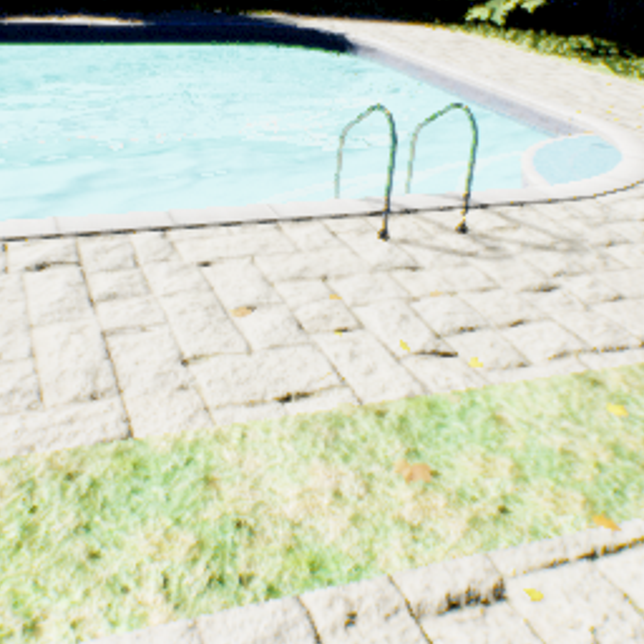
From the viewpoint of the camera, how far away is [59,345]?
4.31m

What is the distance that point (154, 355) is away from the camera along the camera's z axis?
432 cm

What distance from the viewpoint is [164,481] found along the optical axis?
11.5 ft

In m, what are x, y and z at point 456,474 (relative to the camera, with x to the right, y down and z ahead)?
(0.57, 0.63, 3.77)

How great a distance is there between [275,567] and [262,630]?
11.3 inches

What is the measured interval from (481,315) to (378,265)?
849 mm

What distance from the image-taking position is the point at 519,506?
3.64 m

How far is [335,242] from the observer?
5912 mm

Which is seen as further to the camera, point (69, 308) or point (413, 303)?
point (413, 303)

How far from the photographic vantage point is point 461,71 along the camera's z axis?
12212mm

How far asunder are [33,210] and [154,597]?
392 inches

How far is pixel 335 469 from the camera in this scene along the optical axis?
12.2 ft

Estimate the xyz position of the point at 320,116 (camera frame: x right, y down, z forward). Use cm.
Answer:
(-5, -418, 1585)

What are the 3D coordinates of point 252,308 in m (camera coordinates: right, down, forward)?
(-0.43, -0.11, 4.90)

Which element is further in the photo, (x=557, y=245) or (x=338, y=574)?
(x=557, y=245)

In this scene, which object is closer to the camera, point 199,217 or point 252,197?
point 199,217

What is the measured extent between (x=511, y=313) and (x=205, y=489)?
249 cm

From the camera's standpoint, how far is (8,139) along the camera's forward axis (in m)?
14.5

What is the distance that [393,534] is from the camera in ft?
11.2

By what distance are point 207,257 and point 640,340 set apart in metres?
2.73

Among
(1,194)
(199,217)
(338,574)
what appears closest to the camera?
(338,574)

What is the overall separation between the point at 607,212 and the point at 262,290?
3455 millimetres

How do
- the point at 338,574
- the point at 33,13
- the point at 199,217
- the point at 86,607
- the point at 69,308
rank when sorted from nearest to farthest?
1. the point at 86,607
2. the point at 338,574
3. the point at 69,308
4. the point at 199,217
5. the point at 33,13
